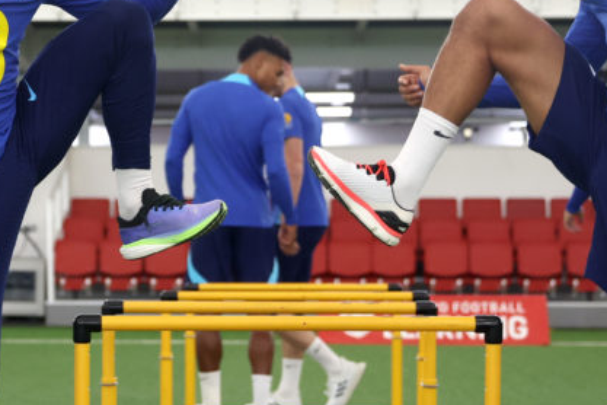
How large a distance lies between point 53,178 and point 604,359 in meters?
7.31

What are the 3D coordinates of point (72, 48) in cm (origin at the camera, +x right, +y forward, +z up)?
(-52, 252, 35)

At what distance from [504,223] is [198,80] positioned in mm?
7710

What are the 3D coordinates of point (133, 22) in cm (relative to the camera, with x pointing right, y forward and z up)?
(-38, 252, 40)

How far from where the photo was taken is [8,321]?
13.2m

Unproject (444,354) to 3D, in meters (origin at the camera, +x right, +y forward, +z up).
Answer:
(1.13, 9.22, -1.23)

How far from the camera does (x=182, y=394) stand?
22.6 feet

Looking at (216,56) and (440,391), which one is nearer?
(440,391)

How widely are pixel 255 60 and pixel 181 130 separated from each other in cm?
49

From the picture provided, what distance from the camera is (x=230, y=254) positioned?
17.8ft

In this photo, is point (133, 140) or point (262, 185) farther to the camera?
point (262, 185)

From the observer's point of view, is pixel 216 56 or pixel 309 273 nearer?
pixel 309 273

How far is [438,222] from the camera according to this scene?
13768mm

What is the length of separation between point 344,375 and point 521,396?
1633 millimetres

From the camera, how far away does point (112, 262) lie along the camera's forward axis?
1251 centimetres

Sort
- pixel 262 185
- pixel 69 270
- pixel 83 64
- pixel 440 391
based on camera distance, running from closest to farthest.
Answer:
1. pixel 83 64
2. pixel 262 185
3. pixel 440 391
4. pixel 69 270

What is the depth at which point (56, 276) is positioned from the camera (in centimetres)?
1263

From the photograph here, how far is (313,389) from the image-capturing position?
7.13m

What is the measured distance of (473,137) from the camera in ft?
66.9

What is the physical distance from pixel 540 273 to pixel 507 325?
7.84 feet

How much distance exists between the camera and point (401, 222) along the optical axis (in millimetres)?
2550

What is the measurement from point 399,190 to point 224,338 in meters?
8.14

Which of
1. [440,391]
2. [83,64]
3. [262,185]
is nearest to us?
[83,64]
